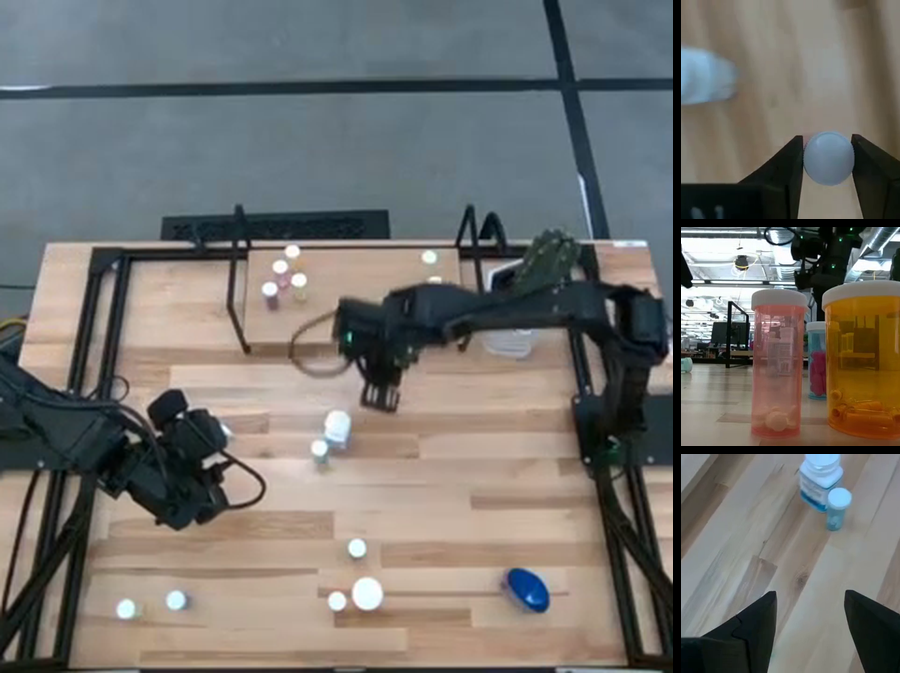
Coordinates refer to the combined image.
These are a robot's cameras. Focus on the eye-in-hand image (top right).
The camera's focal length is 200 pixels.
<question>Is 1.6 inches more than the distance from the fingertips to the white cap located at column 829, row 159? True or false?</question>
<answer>True.</answer>
